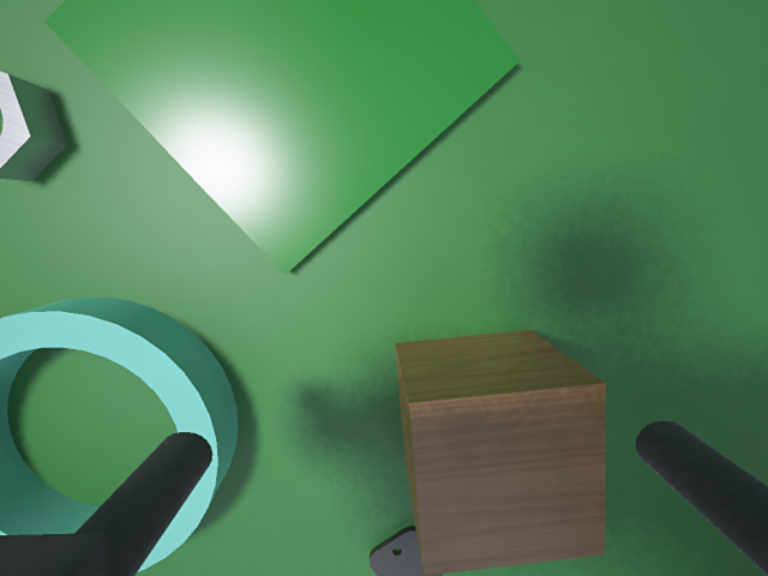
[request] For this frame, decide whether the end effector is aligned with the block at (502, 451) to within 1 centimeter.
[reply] No.
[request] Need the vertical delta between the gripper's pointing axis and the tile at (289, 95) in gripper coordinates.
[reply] 9.6 centimeters up.
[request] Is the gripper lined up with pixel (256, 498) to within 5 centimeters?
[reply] No.
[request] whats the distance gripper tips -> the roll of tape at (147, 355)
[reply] 9.5 centimeters.
